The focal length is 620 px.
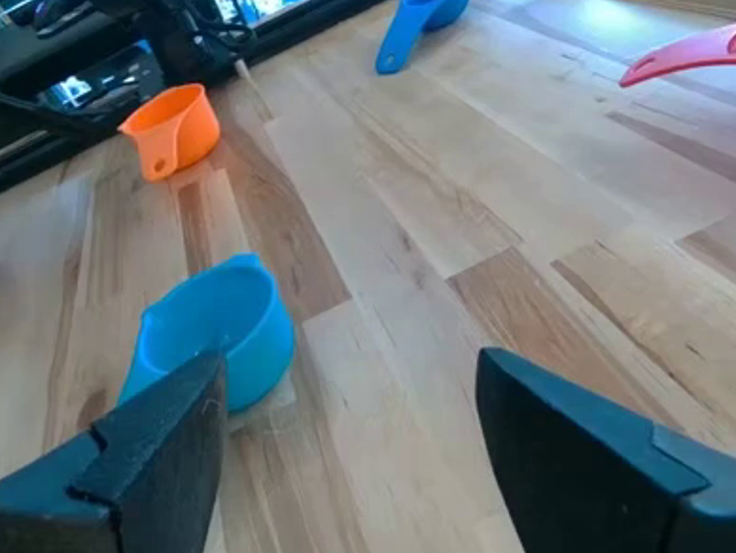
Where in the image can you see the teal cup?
(224, 328)

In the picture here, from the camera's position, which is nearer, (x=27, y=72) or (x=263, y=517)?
(x=263, y=517)

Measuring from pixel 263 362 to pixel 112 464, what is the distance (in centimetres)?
21.2

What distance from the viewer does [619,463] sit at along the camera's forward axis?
0.07 m

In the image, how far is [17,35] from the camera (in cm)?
114.4

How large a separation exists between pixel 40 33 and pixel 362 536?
1101 millimetres

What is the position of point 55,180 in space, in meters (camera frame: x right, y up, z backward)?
(-0.336, 0.103, -0.626)

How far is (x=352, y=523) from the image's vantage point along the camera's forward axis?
22.7 centimetres

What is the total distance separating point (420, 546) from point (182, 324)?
0.16m

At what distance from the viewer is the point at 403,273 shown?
32.3 cm

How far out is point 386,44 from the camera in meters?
0.54

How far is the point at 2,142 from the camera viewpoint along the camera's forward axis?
0.86 meters

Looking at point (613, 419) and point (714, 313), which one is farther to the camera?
point (714, 313)

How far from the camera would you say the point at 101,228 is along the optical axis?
0.49 m

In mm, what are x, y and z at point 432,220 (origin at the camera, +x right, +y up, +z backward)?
(35, 31, -350)

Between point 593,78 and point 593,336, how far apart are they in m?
0.22

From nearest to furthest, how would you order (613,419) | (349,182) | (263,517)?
(613,419) → (263,517) → (349,182)

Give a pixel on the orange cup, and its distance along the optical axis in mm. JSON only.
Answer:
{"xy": [169, 125], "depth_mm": 479}

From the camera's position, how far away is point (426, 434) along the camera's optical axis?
24.6 centimetres
